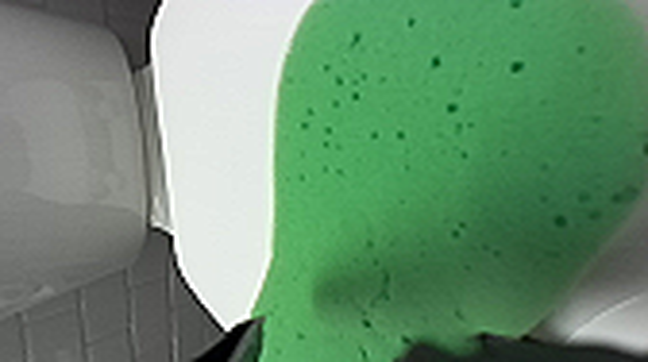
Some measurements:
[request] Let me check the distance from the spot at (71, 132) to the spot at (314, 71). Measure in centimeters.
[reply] 37.0 centimeters
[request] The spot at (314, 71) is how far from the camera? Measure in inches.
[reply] 5.3 inches
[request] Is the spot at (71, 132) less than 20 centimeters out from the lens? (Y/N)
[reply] N
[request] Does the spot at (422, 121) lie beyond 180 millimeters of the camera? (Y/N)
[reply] N
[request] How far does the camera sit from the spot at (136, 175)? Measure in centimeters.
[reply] 44.8 centimeters
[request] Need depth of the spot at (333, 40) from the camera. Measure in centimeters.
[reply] 12.8 centimeters
